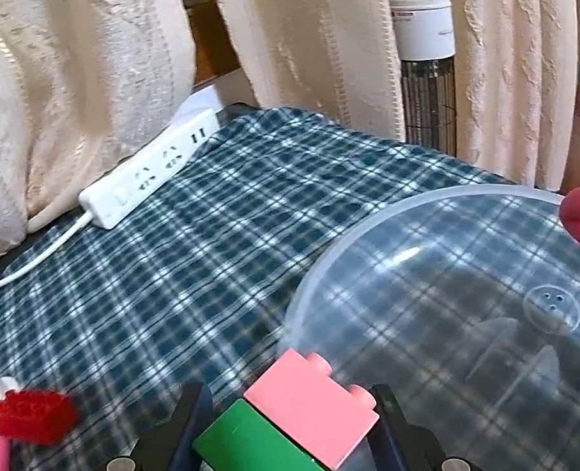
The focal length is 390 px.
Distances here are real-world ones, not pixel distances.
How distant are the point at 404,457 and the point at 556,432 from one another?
127 mm

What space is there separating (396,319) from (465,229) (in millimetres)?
88

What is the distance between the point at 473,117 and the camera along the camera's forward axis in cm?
76.8

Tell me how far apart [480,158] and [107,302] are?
0.846 m

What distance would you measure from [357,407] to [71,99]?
46.6 cm

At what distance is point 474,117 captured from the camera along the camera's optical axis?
2.522 feet

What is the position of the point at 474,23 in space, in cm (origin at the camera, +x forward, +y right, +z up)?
(63.5, 35.8, 43.2)

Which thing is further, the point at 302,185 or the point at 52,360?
the point at 302,185

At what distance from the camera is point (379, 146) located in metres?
0.365

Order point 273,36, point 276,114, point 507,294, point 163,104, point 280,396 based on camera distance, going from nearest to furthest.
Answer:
point 280,396
point 507,294
point 163,104
point 276,114
point 273,36

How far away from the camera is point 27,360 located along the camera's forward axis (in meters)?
0.259

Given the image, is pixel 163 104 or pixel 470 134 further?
pixel 470 134

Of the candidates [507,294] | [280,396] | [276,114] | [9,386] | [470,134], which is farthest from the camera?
[470,134]

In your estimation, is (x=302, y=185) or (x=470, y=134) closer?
(x=302, y=185)

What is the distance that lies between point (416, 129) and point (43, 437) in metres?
0.619

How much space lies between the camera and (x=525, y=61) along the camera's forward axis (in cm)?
89.3

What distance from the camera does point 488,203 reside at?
26.3cm

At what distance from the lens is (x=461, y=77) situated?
729 millimetres

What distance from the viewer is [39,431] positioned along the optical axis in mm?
180

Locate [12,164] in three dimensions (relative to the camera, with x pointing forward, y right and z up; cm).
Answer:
(34.3, -29.6, 8.7)

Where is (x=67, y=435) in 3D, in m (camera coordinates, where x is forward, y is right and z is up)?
(0.197, -0.143, -0.123)

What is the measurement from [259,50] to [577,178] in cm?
155.2

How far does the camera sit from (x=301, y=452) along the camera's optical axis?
8.5 centimetres
